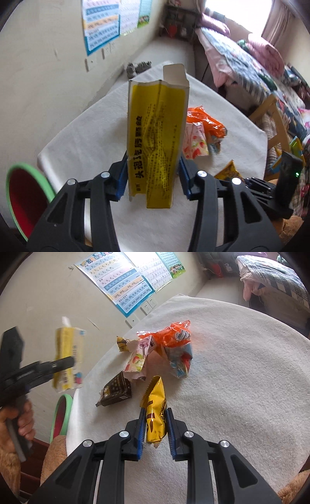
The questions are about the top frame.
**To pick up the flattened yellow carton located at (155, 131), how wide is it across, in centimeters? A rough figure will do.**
4

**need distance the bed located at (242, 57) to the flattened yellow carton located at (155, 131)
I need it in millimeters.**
1187

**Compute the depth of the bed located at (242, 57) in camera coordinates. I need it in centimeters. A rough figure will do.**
74

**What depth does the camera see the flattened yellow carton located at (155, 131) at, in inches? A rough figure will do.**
4

